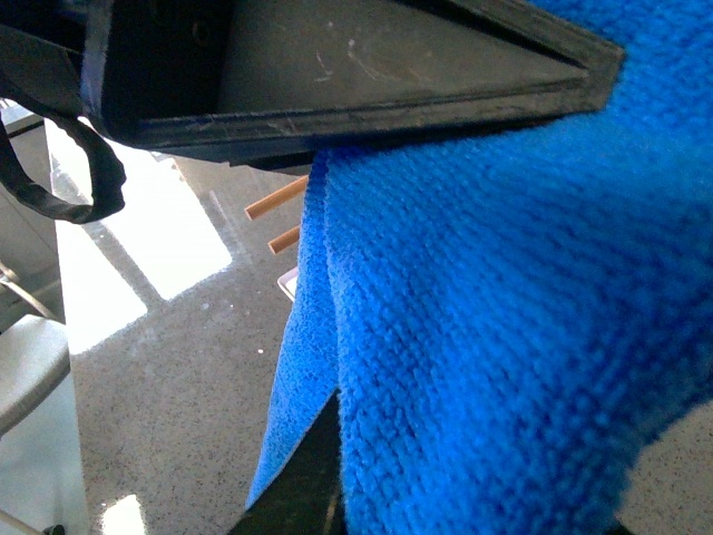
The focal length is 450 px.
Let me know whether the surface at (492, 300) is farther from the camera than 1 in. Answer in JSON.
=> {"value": true}
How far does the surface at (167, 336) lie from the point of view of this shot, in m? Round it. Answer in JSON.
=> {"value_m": 0.60}
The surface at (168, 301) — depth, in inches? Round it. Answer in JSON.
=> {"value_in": 26}
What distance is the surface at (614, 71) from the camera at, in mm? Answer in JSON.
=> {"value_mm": 62}
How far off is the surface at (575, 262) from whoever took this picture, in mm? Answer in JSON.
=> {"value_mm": 57}
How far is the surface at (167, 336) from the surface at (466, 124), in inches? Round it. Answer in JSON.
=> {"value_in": 24}
